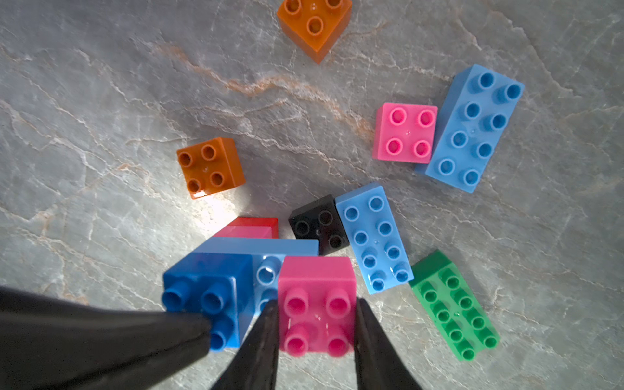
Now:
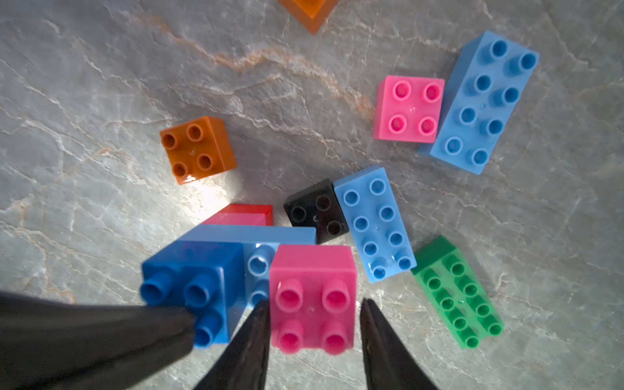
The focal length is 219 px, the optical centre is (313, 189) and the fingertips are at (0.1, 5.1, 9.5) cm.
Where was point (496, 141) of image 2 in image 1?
[487, 163]
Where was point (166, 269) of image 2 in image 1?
[185, 279]
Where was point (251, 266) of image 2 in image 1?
[259, 276]
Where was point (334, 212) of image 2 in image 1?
[336, 226]
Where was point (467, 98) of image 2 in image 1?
[459, 124]
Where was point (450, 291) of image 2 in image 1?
[446, 303]
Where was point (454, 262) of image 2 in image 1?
[449, 275]
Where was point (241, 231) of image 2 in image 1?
[249, 243]
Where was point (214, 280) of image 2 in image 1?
[227, 289]
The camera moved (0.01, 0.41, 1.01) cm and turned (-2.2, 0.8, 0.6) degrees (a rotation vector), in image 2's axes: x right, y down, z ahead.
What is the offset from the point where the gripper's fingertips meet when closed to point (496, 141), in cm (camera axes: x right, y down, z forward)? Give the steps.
Match in image 1: (487, 163)
Lens distortion: small
Corrected for the turn = (487, 163) rotated by (2.2, -0.8, -0.6) degrees = (483, 153)
Disparity in x = 483 - 496 = -13 px
Pixels from centre = 483 - 313 = 170 px
Depth = (focal length * move right - pixels from centre * move ahead) / disparity = (219 * 0.01 - 170 * 1.01) / (-13) = (2.19 - 171.7) / (-13) = -169.51 / (-13) = 13.0 cm
Right of the camera ~ 10.9 cm
Down from the camera ~ -2.7 cm
Offset = (right, down, depth) - fingertips = (10.9, -2.7, 13.0) - (0.1, 5.1, 9.5) = (10.8, -7.8, 3.5) cm
Between the fingers? no
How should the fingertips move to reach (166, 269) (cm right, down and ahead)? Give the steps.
Match in image 1: (185, 279)
Lens distortion: small
Corrected for the turn = (185, 279) rotated by (2.2, -0.8, -0.6) degrees = (184, 271)
Disparity in x = 184 - 166 = 18 px
Pixels from centre = 184 - 313 = -129 px
Depth = (focal length * move right - pixels from centre * move ahead) / disparity = (219 * 0.01 - (-129) * 1.01) / 18 = (2.19 - (-130.29)) / 18 = 132.48 / 18 = 7.4 cm
Right of the camera ~ -4.9 cm
Down from the camera ~ 2.5 cm
Offset = (right, down, depth) - fingertips = (-4.9, 2.5, 7.4) - (0.1, 5.1, 9.5) = (-5.0, -2.6, -2.1) cm
Between the fingers? no
